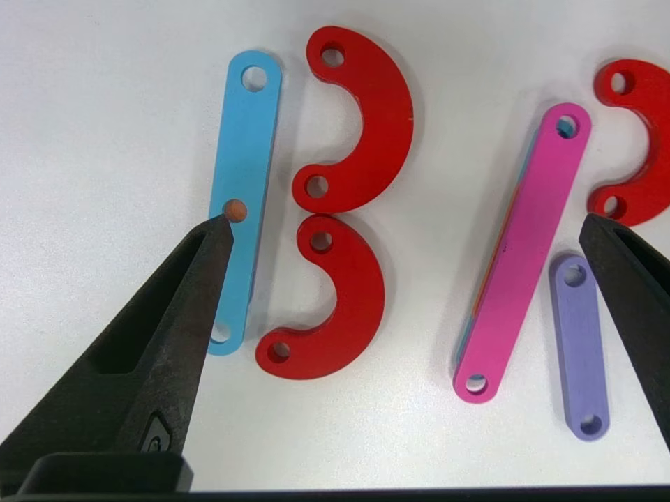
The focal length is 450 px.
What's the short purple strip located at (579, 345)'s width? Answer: 2.0 cm.
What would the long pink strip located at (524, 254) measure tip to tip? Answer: 13.2 cm.
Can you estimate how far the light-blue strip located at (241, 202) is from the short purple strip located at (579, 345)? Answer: 15.7 cm.
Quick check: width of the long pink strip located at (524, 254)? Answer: 2.1 cm.
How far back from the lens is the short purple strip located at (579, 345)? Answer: 19.7 cm.
